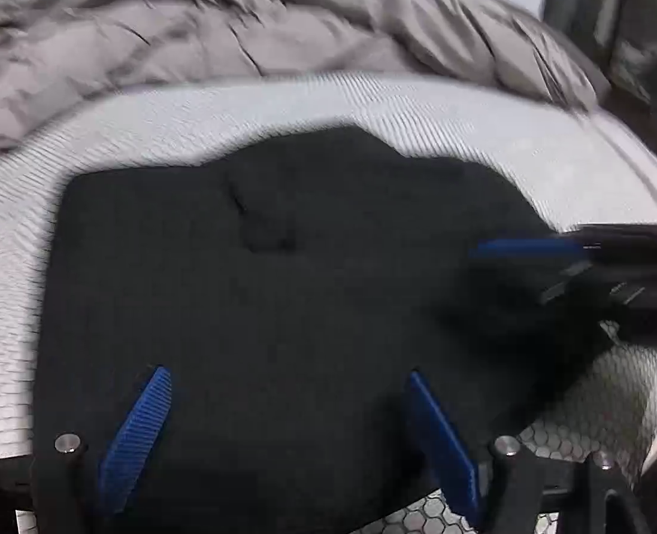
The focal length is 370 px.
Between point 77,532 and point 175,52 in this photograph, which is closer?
point 77,532

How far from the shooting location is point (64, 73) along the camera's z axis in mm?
431

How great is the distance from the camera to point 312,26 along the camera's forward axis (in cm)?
56.4

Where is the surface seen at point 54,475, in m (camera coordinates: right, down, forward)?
(-0.055, 0.044, 0.052)

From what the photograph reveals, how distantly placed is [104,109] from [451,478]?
60.3cm

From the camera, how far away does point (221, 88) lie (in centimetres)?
51.4

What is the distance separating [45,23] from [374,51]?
664 mm

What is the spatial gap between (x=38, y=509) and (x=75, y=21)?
0.783m

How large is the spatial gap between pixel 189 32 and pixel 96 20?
0.636 feet

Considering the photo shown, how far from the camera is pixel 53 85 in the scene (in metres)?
0.419

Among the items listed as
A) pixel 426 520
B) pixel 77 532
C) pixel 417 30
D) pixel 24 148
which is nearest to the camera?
pixel 77 532

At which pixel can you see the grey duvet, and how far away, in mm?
(117, 56), 465 mm

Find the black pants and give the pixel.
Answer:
(272,325)

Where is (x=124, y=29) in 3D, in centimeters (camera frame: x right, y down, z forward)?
(-34.1, -42.8, 47.8)

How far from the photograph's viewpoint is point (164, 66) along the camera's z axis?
49.4 centimetres

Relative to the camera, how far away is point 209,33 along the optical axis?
0.529 metres

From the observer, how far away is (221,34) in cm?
53.4

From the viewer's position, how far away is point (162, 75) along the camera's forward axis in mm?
491

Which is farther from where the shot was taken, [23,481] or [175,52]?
[175,52]
